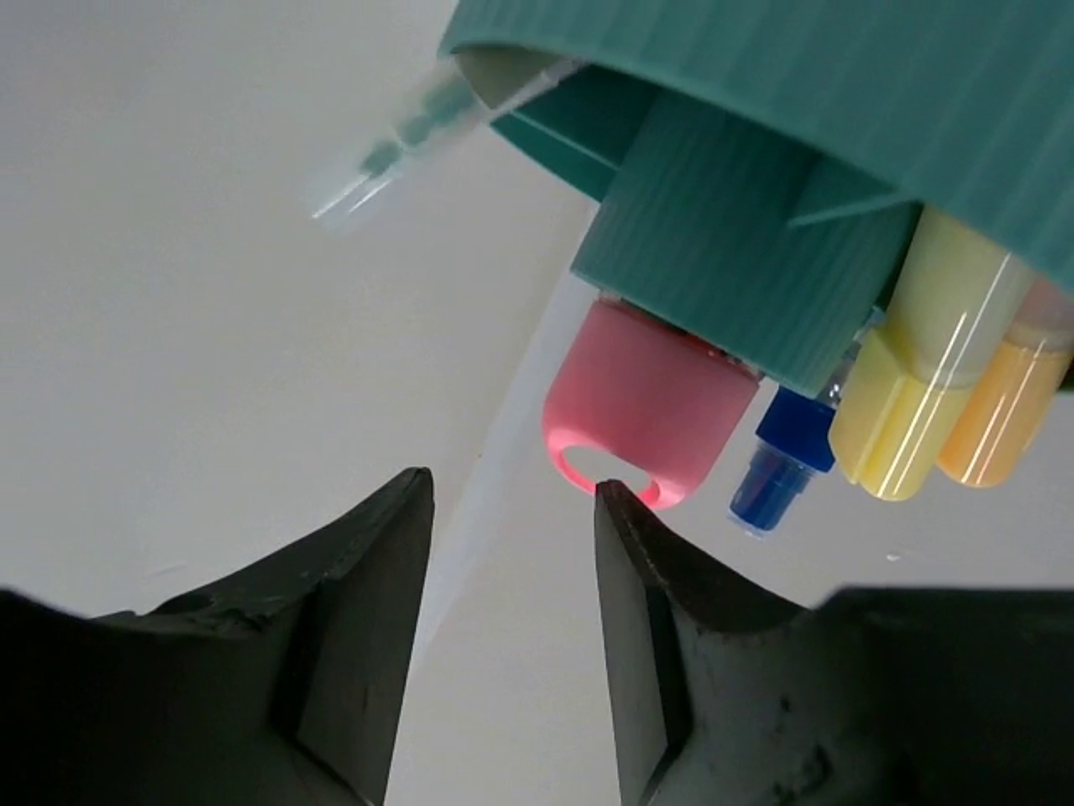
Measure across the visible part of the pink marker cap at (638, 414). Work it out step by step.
Real size ~ 4.0 cm
Edges: (557, 374), (719, 455)
Size in pixels = sqrt((719 - 557)**2 + (455 - 374)**2) = 181 px
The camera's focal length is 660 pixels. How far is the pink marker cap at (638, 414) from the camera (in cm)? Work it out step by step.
Depth = focal length * real size / size in pixels = 660 * 4.0 / 181 = 14.6 cm
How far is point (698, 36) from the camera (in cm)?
7.7
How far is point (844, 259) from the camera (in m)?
0.12
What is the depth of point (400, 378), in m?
0.36
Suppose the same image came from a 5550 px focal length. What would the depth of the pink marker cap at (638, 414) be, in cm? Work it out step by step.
Depth = focal length * real size / size in pixels = 5550 * 4.0 / 181 = 122.7 cm
